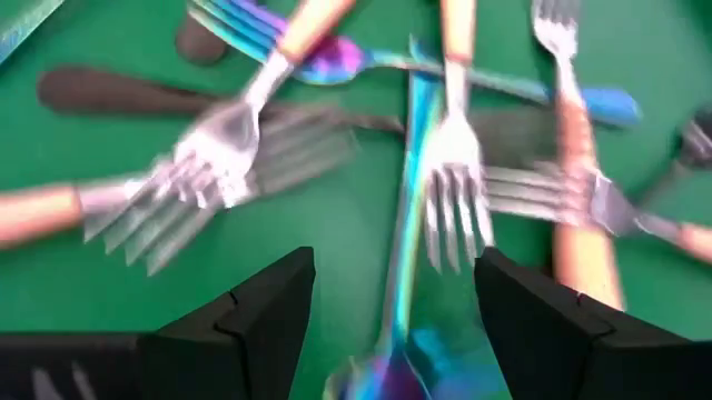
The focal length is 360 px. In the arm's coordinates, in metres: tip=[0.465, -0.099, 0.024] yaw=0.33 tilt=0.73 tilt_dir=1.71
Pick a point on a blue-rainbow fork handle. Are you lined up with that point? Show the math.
Blue-rainbow fork handle: pixel (403, 282)
Where the gripper would land, going straight down: (369, 280)
Gap right in the picture ≈ 0.012 m
Gap up in the picture ≈ -0.001 m
Picture right, in the arm's axes = (cos(yaw), sin(yaw)) = (cos(0.33), sin(0.33)) = (0.946, 0.324)
Picture up, in the arm's axes = (-sin(yaw), cos(yaw)) = (-0.324, 0.946)
Move = gap right × picture right + gap up × picture up = 0.012 × (0.946, 0.324) + (-0.001) × (-0.324, 0.946) = (0.012, 0.003) m
Goal = tip + move = (0.465, -0.099) + (0.012, 0.003) = (0.477, -0.096) m
Length of the move = √(0.012² + 0.003²) = 0.012 m
Lined up (within 0.02 m)? 0.012 < 0.02, so yes
